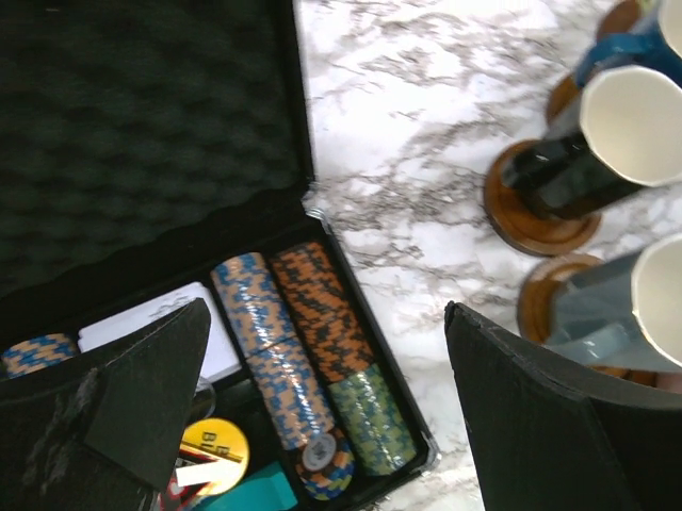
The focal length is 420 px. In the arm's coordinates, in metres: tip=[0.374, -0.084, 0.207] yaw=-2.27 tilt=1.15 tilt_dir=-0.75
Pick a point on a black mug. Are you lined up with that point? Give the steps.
Black mug: at (612, 146)
Spot straight below the gripper: (312, 344)
Error right in the image ≈ 0.185 m
Error up in the image ≈ 0.117 m
Image right, in the arm's axes = (cos(yaw), sin(yaw)) = (cos(-2.27), sin(-2.27)) = (-0.644, -0.765)
Image up, in the arm's axes = (-sin(yaw), cos(yaw)) = (0.765, -0.644)
Move = error right · image right + error up · image up = 0.185 · (-0.644, -0.765) + 0.117 · (0.765, -0.644) = (-0.030, -0.217) m
Target = tip + move = (0.374, -0.084) + (-0.030, -0.217) = (0.344, -0.301) m
Distance to move = √((-0.030)² + (-0.217)²) = 0.219 m
Lined up (within 0.02 m)? 0.219 ≥ 0.02, so no
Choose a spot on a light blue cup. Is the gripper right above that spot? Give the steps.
Light blue cup: at (652, 45)
Spot straight below the gripper: (312, 344)
Error right in the image ≈ 0.229 m
Error up in the image ≈ 0.197 m
Image right, in the arm's axes = (cos(yaw), sin(yaw)) = (cos(-2.27), sin(-2.27)) = (-0.644, -0.765)
Image up, in the arm's axes = (-sin(yaw), cos(yaw)) = (0.765, -0.644)
Move = error right · image right + error up · image up = 0.229 · (-0.644, -0.765) + 0.197 · (0.765, -0.644) = (0.003, -0.302) m
Target = tip + move = (0.374, -0.084) + (0.003, -0.302) = (0.377, -0.386) m
Distance to move = √(0.003² + (-0.302)²) = 0.302 m
Lined up (within 0.02 m)? 0.302 ≥ 0.02, so no
